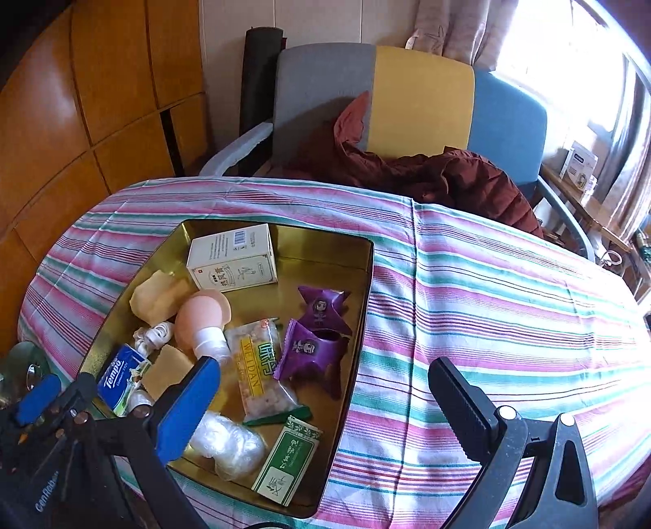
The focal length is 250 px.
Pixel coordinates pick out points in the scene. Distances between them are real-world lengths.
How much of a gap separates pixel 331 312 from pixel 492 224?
1.330 ft

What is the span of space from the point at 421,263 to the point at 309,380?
0.22 meters

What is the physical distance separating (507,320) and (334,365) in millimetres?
248

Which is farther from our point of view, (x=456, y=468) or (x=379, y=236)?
(x=379, y=236)

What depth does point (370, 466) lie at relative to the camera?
6.78 inches

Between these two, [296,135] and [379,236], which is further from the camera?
[296,135]

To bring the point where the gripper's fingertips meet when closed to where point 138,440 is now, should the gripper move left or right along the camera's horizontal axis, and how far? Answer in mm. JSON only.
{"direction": "left", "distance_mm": 56}

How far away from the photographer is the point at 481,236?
1.255ft

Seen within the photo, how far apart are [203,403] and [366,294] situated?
175 mm

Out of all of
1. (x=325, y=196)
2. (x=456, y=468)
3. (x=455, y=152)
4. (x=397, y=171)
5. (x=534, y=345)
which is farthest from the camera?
(x=397, y=171)

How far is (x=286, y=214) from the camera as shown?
39.5 cm

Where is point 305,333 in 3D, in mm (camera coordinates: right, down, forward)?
(-16, 44, 219)

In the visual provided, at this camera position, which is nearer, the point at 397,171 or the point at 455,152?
the point at 455,152

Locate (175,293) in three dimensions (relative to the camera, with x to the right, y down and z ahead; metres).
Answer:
(-0.172, 0.010, 0.255)

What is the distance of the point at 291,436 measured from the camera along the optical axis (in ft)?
0.54

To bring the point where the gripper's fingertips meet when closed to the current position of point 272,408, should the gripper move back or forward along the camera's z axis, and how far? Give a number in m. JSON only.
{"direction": "forward", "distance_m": 0.062}

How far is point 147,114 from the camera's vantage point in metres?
0.65

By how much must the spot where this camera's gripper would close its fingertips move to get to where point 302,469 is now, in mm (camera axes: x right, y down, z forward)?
(-17, 99, 17)

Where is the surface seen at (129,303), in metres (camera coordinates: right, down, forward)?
(-0.243, 0.024, 0.243)

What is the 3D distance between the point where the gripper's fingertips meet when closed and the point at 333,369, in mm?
101

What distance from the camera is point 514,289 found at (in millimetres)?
308

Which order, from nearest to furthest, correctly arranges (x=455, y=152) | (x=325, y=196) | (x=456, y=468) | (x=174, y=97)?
(x=456, y=468)
(x=325, y=196)
(x=455, y=152)
(x=174, y=97)

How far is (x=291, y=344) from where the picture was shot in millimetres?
215

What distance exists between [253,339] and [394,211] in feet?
1.02

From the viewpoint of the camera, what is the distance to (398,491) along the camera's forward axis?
0.16 meters

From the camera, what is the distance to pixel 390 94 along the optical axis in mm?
680

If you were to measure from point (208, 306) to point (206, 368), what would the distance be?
161 millimetres
